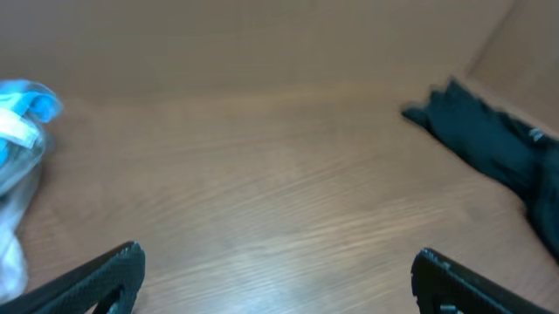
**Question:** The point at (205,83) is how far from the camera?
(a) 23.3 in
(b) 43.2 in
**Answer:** a

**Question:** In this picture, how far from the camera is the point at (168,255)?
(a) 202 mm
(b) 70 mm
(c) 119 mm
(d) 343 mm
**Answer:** d

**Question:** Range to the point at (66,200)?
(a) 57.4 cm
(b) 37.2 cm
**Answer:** b

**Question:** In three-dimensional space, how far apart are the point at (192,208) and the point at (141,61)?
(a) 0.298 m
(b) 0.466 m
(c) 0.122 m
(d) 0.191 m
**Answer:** a

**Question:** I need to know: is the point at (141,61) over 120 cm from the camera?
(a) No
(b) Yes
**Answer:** a

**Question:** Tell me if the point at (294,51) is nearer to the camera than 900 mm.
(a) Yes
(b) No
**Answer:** a

